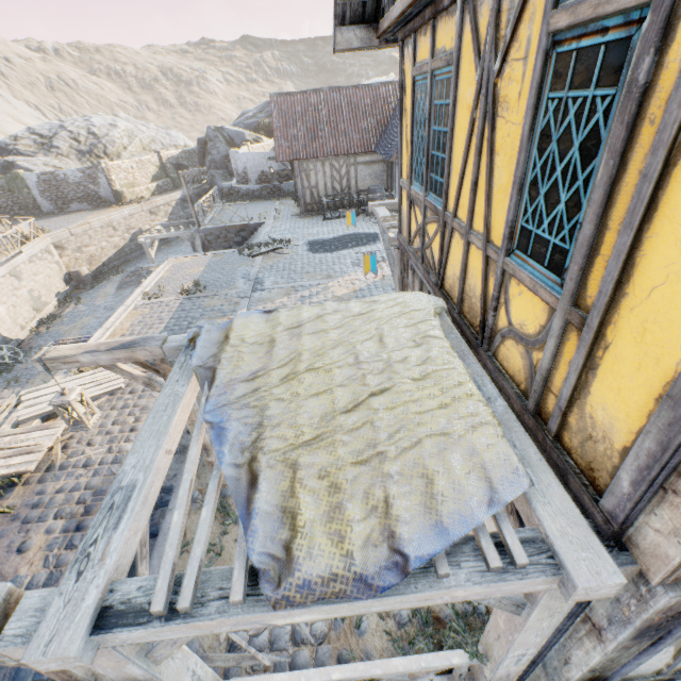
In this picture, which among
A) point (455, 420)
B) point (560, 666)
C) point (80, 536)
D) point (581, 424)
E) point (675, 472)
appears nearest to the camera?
point (675, 472)

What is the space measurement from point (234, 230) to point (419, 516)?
67.9 feet

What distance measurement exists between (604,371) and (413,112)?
4.35 metres

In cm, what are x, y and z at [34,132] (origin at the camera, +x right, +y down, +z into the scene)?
(-2996, -2037, 3334)

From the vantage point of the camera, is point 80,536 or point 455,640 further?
point 80,536

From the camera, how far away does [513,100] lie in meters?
2.39

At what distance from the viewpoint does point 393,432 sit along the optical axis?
8.23 feet

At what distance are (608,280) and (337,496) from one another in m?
1.93

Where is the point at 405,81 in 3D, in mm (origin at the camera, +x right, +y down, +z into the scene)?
(935, -3701, 4863)

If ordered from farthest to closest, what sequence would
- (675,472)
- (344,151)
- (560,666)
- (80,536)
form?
1. (344,151)
2. (80,536)
3. (560,666)
4. (675,472)

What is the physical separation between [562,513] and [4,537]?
7.70 metres

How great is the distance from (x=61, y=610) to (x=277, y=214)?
2140 cm

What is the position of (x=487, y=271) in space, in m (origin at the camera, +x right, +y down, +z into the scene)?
(1.33, -0.62, 3.07)

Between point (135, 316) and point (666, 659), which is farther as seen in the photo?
point (135, 316)

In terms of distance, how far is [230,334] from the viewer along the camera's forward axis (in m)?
3.88

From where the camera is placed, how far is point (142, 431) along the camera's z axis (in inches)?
112

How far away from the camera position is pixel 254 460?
8.00ft

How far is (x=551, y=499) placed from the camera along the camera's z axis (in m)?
2.08

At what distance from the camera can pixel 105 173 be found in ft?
89.1

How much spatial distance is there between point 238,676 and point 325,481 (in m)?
3.38

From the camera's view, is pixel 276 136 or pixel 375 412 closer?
pixel 375 412

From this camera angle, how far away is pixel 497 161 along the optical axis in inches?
106

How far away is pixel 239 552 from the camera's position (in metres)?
1.99
